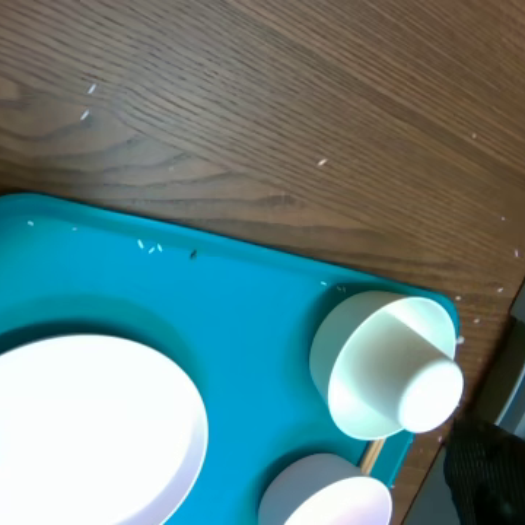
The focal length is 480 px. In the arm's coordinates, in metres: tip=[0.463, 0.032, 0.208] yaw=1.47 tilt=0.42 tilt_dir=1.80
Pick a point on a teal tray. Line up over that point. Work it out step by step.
Teal tray: at (53, 267)
Spot straight below the gripper: (82, 217)
Offset right in the image ≈ -0.018 m
Offset up in the image ≈ -0.031 m
Image right, in the arm's axes = (cos(yaw), sin(yaw)) = (cos(1.47), sin(1.47)) = (0.101, 0.995)
Image up, in the arm's axes = (-sin(yaw), cos(yaw)) = (-0.995, 0.101)
Move = offset right × image right + offset up × image up = -0.018 × (0.101, 0.995) + (-0.031) × (-0.995, 0.101) = (0.029, -0.021) m
New position = tip + move = (0.463, 0.032) + (0.029, -0.021) = (0.492, 0.011) m
Distance to move = √(0.029² + (-0.021)²) = 0.036 m
Lined up to begin with (within 0.02 m)? 0.036 ≥ 0.02, so no
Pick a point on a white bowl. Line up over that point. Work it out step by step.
White bowl: at (323, 493)
Spot straight below the gripper: (82, 217)
Offset right in the image ≈ 0.163 m
Offset up in the image ≈ -0.228 m
Image right, in the arm's axes = (cos(yaw), sin(yaw)) = (cos(1.47), sin(1.47)) = (0.101, 0.995)
Image up, in the arm's axes = (-sin(yaw), cos(yaw)) = (-0.995, 0.101)
Move = offset right × image right + offset up × image up = 0.163 × (0.101, 0.995) + (-0.228) × (-0.995, 0.101) = (0.243, 0.139) m
New position = tip + move = (0.463, 0.032) + (0.243, 0.139) = (0.706, 0.171) m
Distance to move = √(0.243² + 0.139²) = 0.280 m
Lined up to begin with (within 0.02 m)? 0.280 ≥ 0.02, so no
